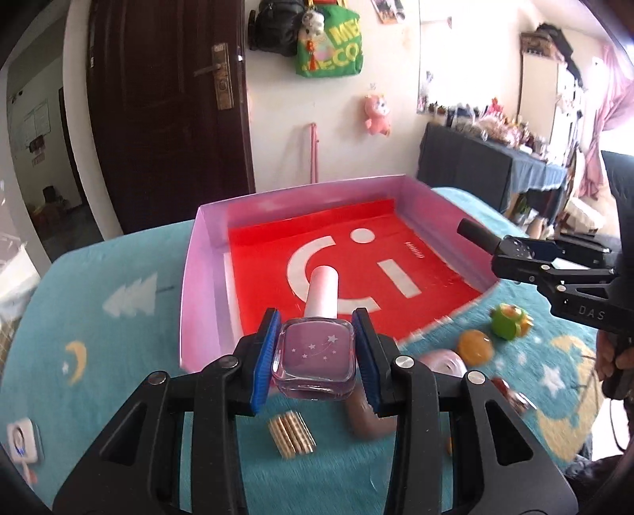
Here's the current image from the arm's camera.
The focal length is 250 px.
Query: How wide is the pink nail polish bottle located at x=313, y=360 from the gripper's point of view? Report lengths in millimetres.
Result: Approx. 32 millimetres.
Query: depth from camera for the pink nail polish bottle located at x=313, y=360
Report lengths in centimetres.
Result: Approx. 9.2 centimetres.
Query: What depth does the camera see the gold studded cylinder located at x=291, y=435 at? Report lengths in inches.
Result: Approx. 4.9 inches.
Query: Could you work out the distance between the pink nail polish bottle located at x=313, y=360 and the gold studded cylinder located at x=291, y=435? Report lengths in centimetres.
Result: Approx. 8.3 centimetres.
